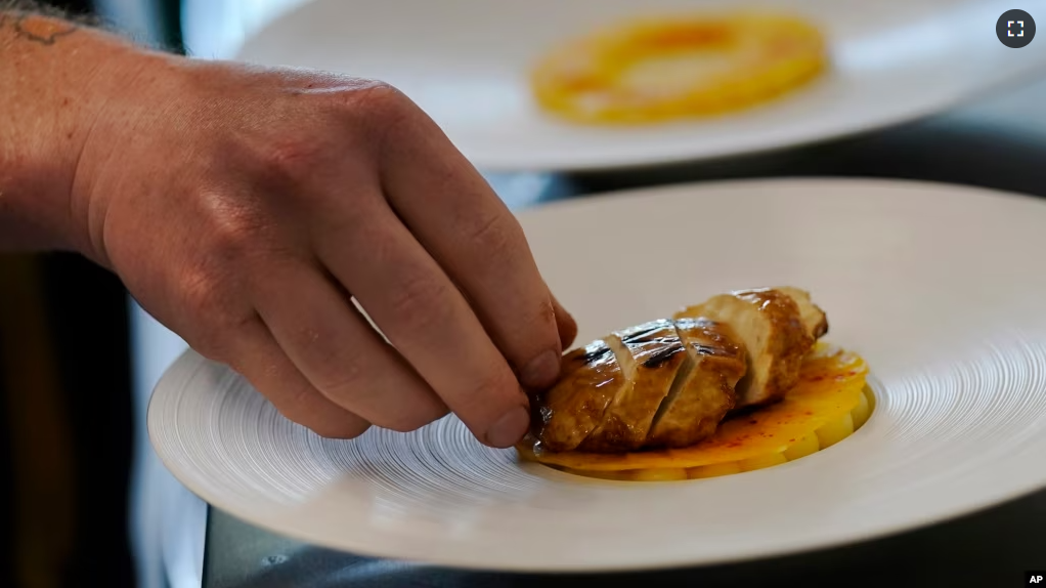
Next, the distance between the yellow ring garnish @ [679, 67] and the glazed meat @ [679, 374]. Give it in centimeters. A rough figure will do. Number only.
38
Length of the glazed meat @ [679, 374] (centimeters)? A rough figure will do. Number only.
8
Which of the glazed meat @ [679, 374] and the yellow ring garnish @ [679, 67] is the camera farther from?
yellow ring garnish
